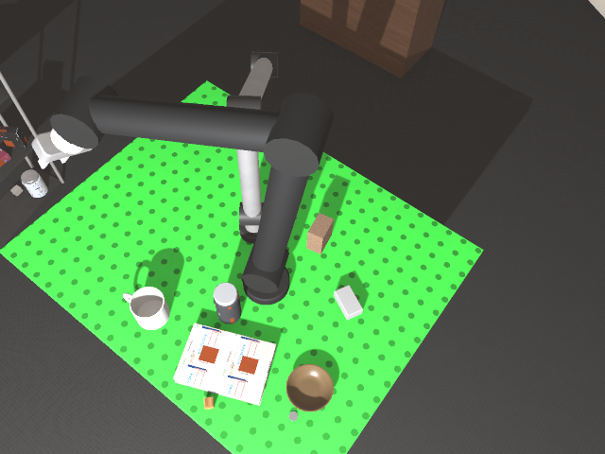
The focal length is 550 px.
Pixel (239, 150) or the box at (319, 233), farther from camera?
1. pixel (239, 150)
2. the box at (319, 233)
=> 2
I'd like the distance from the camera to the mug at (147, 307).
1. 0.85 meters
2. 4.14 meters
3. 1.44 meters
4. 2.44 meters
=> 3
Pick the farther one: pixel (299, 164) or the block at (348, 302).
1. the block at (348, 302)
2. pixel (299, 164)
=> 1
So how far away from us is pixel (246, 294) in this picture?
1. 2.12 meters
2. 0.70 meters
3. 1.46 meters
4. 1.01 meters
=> 3
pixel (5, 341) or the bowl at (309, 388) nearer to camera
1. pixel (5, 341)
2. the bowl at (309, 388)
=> 2
